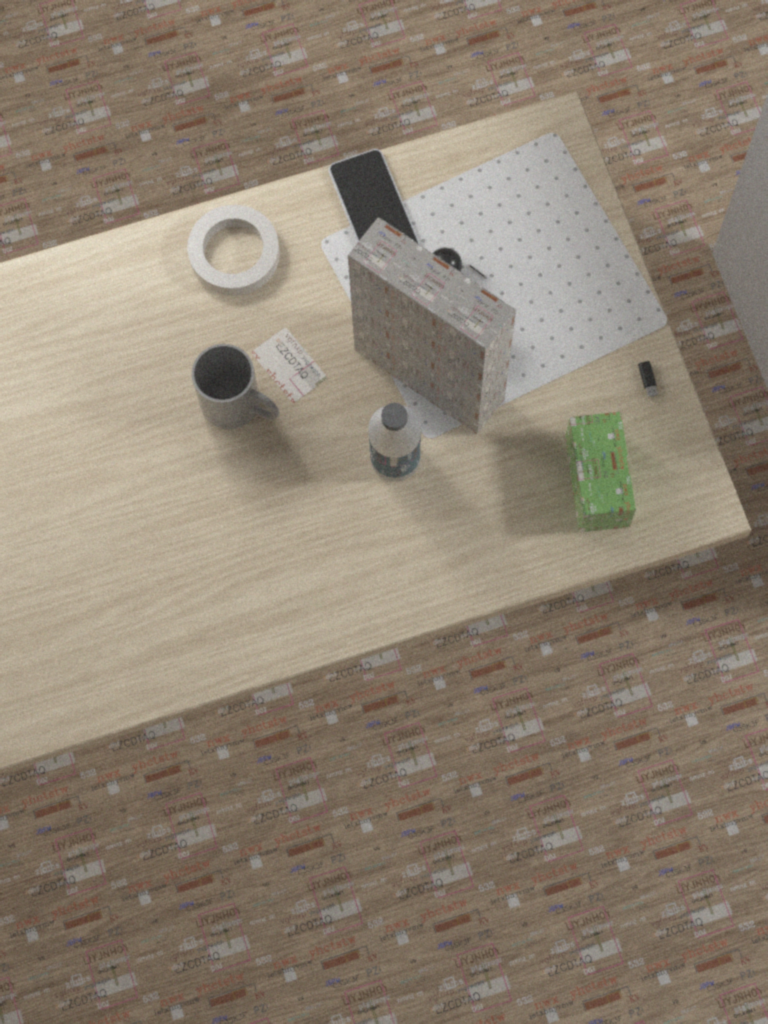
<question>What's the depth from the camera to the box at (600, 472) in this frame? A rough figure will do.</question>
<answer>From the lens, the box at (600, 472) is about 2.3 meters away.</answer>
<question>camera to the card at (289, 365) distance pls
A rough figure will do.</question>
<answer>The camera sees the card at (289, 365) at a depth of 2.4 meters.</answer>
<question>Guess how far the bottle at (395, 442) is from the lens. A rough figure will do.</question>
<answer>In this image, the depth of the bottle at (395, 442) is roughly 2.3 meters.</answer>
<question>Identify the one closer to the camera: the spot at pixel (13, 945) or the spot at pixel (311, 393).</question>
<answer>Between the spot at pixel (13, 945) and the spot at pixel (311, 393), the lens is nearest to the spot at pixel (311, 393).</answer>
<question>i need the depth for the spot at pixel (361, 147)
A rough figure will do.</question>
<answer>The camera depth at the spot at pixel (361, 147) is 3.3 meters.</answer>
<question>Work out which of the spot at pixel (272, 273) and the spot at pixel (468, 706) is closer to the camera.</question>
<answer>Weighing the spot at pixel (272, 273) against the spot at pixel (468, 706) for camera distance, the nearer is the spot at pixel (272, 273).</answer>
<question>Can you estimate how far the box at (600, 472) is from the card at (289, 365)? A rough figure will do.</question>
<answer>The straight-line distance between the card at (289, 365) and the box at (600, 472) is 0.4 meters.</answer>
